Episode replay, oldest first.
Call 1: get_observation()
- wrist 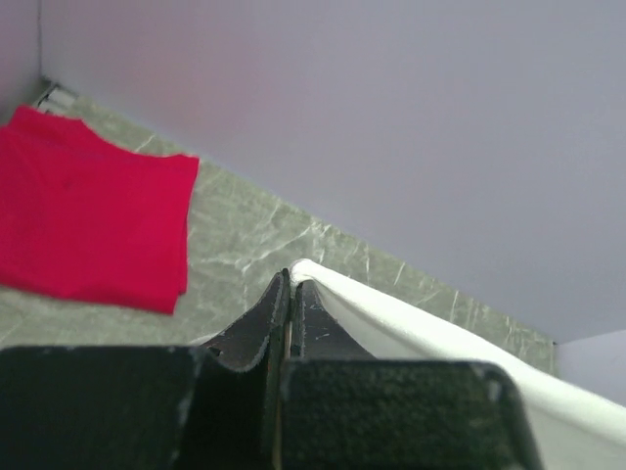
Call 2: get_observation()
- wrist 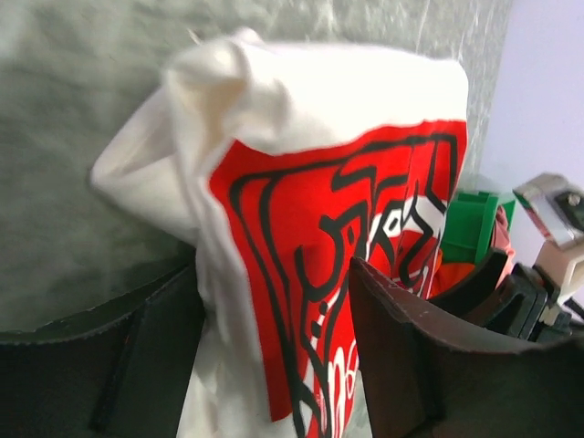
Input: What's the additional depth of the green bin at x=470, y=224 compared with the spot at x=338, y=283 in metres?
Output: 0.248 m
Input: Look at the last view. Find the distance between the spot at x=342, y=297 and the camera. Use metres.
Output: 0.182 m
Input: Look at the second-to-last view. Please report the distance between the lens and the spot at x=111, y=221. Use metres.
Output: 0.480 m
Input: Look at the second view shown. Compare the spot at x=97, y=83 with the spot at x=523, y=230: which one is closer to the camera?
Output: the spot at x=97, y=83
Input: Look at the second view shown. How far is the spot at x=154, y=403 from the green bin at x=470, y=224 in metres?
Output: 0.417 m
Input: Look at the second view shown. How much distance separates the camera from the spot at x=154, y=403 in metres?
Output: 0.095 m
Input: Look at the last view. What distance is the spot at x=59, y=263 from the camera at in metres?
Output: 0.105 m
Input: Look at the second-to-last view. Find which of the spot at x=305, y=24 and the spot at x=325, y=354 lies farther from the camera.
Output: the spot at x=305, y=24
